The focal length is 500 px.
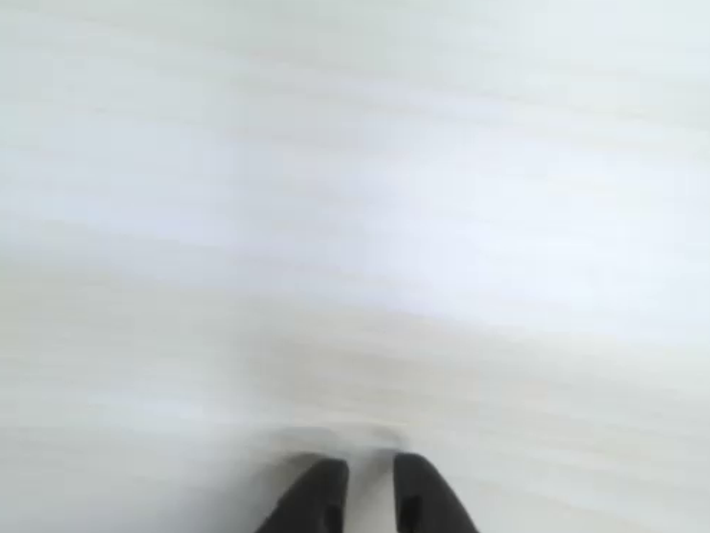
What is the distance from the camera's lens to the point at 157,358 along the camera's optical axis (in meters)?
0.111

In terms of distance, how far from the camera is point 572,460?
12.2 centimetres

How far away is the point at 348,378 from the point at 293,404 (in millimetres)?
14

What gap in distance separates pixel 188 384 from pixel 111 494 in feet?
0.104

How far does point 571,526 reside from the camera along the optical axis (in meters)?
0.121

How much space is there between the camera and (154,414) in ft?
0.359

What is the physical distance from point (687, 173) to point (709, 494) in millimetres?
78

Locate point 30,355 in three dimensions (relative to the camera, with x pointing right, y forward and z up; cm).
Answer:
(-7.5, 10.7, -2.0)

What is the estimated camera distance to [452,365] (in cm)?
12.0

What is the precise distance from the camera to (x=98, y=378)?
10.8 centimetres

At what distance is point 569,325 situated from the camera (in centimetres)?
12.5

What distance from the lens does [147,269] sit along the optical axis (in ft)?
0.368

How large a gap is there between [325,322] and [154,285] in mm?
41

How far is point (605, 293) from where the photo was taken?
0.416ft

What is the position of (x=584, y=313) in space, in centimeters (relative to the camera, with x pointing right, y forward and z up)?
(5.4, 12.6, -1.2)

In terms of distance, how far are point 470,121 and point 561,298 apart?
0.155 feet

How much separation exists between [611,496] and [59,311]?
0.138m

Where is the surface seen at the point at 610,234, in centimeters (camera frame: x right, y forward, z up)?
(6.0, 12.8, 0.7)
